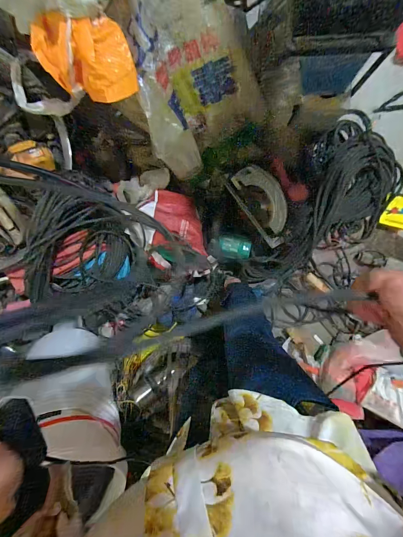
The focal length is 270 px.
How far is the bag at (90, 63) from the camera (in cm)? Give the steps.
Endpoints: (36, 57), (132, 57)
Real span ≈ 20.8 cm
Span in pixels = 132 − 36 = 96 px
Depth = focal length × real span / span in pixels = 270 × 20.8 / 96 = 58.5 cm
